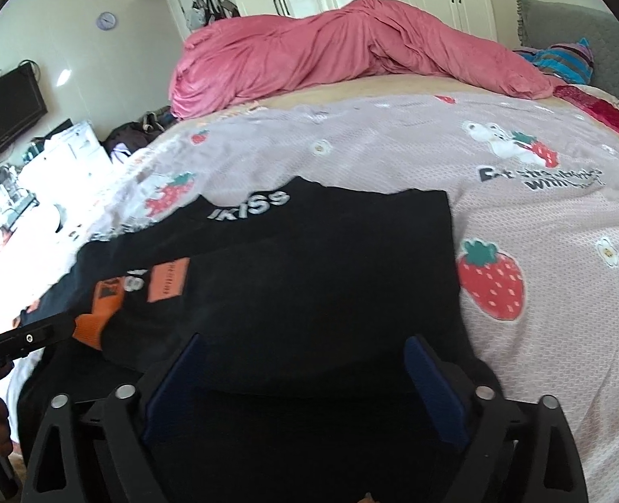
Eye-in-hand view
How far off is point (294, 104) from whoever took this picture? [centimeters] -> ~68.1 cm.
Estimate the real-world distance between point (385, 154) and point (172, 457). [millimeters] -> ~357 mm.
